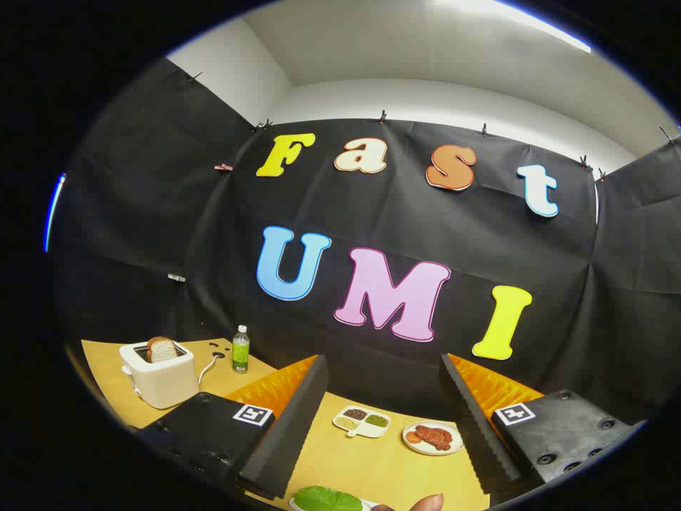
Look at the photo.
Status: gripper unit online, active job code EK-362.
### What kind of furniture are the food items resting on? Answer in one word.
Table

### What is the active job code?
The active job code is EK-362.

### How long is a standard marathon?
A standard marathon is about 42.2 kilometres long.

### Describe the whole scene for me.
A two-jawed gripper with orange and black fingers reaches over a yellowish surface holding several food items and a kitchen appliance. Behind it, a black cloth backdrop is covered with large colourful letters. The view is rounded and dark at the corners, as from a fisheye lens.

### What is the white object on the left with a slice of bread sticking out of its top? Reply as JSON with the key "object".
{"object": "toaster"}

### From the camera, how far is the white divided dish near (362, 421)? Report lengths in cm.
approx. 50.2 centimetres

